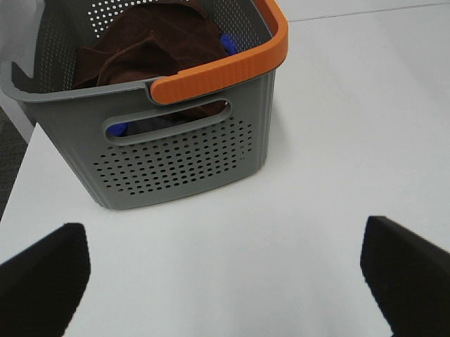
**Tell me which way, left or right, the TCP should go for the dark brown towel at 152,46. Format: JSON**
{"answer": "left"}

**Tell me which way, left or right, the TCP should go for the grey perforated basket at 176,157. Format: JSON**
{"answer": "left"}

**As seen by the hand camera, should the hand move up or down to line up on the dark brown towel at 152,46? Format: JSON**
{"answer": "up"}

